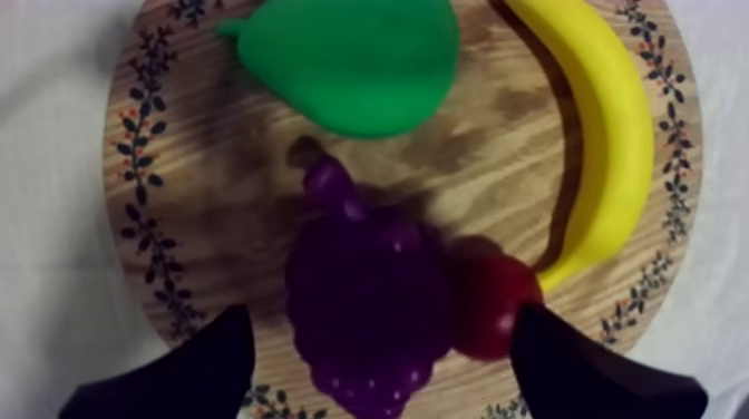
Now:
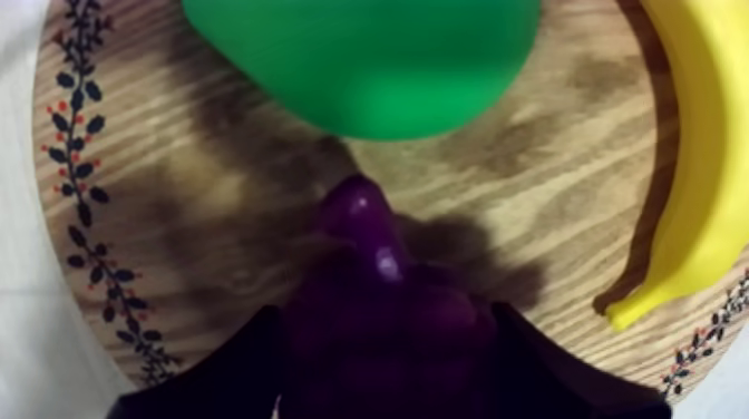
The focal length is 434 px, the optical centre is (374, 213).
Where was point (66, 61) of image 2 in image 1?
[138, 80]
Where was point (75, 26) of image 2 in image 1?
[147, 55]
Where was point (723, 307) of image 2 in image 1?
[640, 282]
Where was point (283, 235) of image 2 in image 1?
[292, 213]
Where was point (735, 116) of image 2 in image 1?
[613, 122]
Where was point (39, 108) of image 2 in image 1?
[112, 113]
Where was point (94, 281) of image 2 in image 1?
[141, 249]
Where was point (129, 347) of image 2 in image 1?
[163, 305]
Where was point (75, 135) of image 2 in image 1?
[140, 135]
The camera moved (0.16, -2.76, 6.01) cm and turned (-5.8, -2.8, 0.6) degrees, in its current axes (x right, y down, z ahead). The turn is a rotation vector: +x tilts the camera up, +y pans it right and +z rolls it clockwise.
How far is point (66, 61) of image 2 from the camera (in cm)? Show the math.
Same point in image 1: (138, 80)
Lens distortion: too large to triangulate
Depth by eye: about 11.3 cm
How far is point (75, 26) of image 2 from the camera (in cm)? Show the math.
Same point in image 1: (147, 55)
Lens distortion: too large to triangulate
Depth by eye: about 10.9 cm
